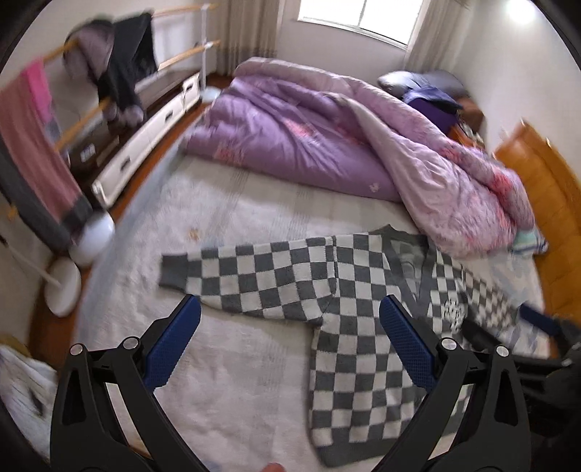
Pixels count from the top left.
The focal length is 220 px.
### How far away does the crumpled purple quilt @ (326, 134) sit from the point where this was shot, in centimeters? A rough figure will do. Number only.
78

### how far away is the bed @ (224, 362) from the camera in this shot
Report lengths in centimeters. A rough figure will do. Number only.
39

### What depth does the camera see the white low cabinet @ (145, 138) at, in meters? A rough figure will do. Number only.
1.18

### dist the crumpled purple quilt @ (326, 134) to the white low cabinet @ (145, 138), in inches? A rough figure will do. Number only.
48

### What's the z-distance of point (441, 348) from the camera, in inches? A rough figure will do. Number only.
3

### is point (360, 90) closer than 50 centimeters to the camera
no

